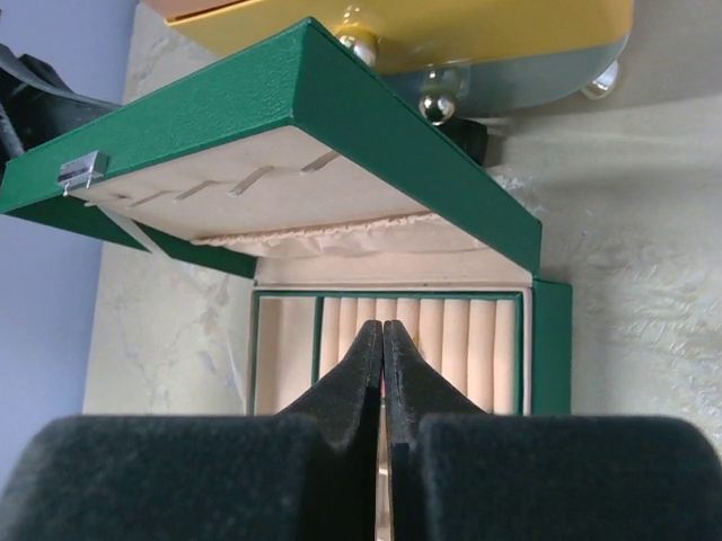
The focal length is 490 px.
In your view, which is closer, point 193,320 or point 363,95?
point 363,95

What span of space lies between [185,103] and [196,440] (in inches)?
5.73

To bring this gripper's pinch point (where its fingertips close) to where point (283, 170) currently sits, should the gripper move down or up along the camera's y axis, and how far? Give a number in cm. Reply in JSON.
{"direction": "up", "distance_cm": 5.2}

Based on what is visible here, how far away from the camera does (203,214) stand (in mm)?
256

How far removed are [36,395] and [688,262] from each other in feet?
2.65

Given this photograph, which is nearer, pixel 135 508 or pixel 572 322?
pixel 135 508

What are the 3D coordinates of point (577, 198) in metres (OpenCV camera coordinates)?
(0.131, -0.043, 0.289)

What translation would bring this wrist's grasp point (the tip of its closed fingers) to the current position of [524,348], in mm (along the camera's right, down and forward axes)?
(75, 22, 91)

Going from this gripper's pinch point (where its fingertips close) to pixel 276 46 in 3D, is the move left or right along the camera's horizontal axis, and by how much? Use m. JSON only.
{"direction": "left", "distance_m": 0.029}

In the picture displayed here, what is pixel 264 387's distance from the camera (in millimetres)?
380

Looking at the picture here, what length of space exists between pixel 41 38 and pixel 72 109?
1.637ft

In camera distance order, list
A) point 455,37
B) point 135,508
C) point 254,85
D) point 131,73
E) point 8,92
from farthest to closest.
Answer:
point 131,73 → point 8,92 → point 455,37 → point 254,85 → point 135,508

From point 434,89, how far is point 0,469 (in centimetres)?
77.8

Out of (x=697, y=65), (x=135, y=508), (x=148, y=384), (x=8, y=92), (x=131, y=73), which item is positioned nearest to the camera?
(x=135, y=508)

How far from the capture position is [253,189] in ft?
0.67

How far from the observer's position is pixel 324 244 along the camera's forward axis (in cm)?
29.6

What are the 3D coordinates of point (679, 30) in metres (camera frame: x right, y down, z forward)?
(0.176, -0.133, 0.260)

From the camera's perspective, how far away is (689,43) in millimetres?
257

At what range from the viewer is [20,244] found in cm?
68.1

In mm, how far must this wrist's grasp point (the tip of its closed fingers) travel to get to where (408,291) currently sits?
147

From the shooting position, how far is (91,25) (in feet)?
2.35

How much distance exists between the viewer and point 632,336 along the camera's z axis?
0.26 metres

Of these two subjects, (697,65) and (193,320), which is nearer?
(697,65)

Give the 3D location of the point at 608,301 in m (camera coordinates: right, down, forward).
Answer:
(0.142, 0.018, 0.273)

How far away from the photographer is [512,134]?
32.0cm

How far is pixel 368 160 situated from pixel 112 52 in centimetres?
75.4

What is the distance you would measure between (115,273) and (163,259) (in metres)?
0.12
